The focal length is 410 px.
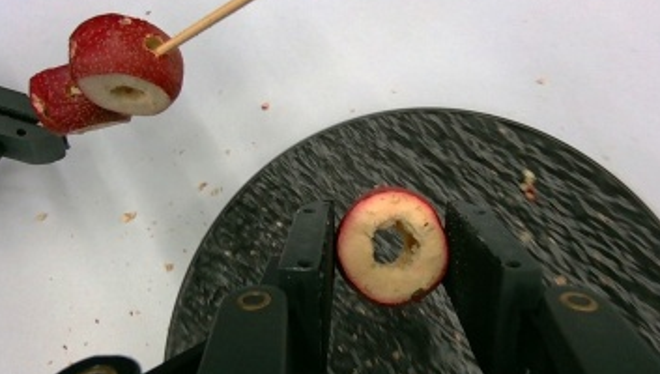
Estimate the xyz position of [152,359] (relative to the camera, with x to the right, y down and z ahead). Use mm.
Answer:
(-82, 80, 190)

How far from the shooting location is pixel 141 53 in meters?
0.124

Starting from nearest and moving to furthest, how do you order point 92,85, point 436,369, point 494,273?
point 494,273 < point 92,85 < point 436,369

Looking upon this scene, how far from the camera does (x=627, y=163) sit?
18.1 cm

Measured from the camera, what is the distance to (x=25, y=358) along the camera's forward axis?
0.200m

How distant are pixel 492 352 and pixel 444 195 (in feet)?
0.369

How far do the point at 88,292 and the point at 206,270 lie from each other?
7.5cm

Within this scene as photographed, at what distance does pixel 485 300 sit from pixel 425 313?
0.100m

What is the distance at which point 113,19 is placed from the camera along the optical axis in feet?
0.410

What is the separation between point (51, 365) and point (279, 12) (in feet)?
0.718

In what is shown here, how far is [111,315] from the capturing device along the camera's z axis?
20.1cm

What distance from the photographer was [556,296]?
62 mm

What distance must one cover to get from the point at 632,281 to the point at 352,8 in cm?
19.5

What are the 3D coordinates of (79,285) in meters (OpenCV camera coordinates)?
(-0.125, 0.049, 0.208)

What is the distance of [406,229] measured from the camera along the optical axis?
9.6 cm

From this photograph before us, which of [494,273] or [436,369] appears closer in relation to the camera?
[494,273]

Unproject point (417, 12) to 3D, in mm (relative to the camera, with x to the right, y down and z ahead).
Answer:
(50, -99, 228)

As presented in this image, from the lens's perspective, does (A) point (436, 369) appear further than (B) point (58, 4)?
No

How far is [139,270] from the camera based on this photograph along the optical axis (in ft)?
0.674

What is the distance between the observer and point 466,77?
0.686 ft

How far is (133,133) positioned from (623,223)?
0.800 feet

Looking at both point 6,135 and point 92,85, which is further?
point 6,135

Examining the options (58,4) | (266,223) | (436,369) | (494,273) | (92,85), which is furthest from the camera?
(58,4)
